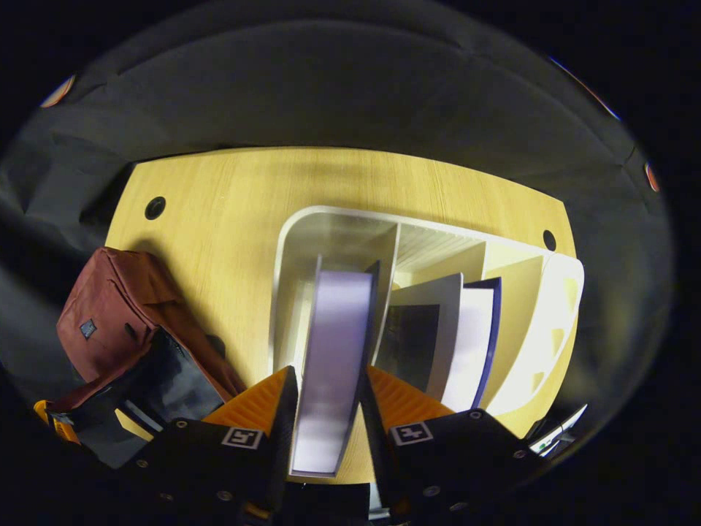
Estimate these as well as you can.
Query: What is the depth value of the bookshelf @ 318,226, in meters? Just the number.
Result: 0.191
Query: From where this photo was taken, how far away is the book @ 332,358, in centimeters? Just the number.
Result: 12.7
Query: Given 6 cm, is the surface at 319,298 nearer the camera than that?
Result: nope
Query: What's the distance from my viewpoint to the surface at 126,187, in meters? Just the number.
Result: 0.328
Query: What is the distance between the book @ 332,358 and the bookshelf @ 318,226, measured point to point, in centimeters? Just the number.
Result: 11.7
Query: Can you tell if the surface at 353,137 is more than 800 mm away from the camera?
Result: nope
